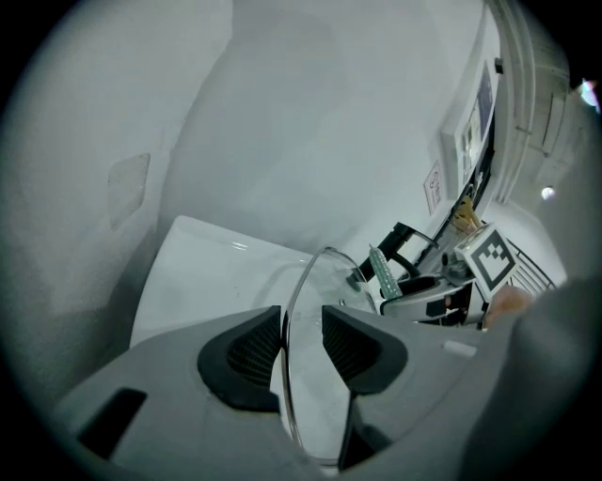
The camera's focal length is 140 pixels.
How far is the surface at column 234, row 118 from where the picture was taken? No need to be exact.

0.14 m.

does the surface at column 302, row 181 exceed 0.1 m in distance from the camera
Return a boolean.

True

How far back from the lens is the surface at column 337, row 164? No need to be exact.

0.23 m.

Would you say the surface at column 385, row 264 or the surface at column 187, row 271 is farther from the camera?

The surface at column 385, row 264.

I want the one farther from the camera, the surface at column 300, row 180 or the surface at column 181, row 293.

The surface at column 300, row 180.

